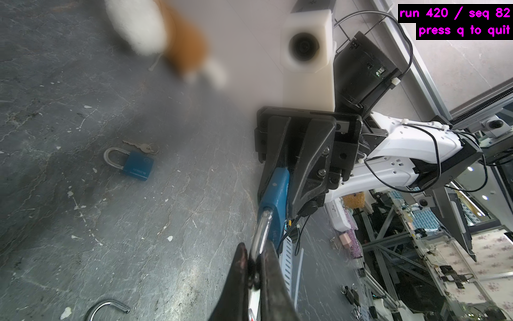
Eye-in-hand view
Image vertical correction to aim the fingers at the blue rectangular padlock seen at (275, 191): up
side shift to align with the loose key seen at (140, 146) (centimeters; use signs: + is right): -19.3
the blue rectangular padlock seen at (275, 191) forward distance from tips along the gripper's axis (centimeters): 2.4
